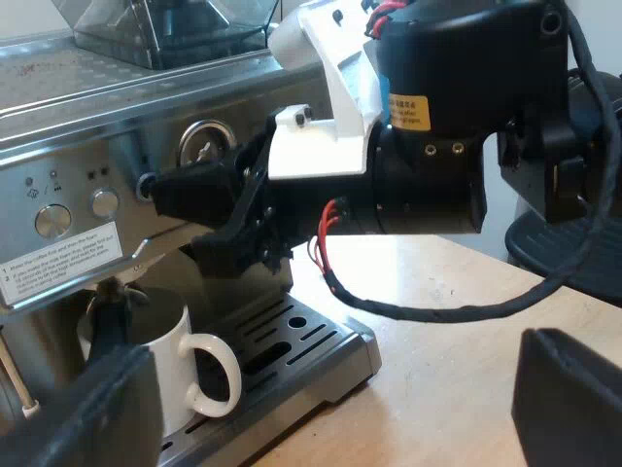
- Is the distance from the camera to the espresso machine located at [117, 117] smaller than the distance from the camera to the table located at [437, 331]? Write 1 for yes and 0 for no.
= 1
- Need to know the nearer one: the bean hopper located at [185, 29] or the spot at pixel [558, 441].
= spot at pixel [558, 441]
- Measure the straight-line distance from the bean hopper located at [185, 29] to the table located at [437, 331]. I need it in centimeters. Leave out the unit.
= 41.9
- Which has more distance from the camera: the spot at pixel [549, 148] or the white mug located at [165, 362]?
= white mug located at [165, 362]
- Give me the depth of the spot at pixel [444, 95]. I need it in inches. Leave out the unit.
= 9.5
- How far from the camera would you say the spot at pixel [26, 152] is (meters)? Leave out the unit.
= 0.298
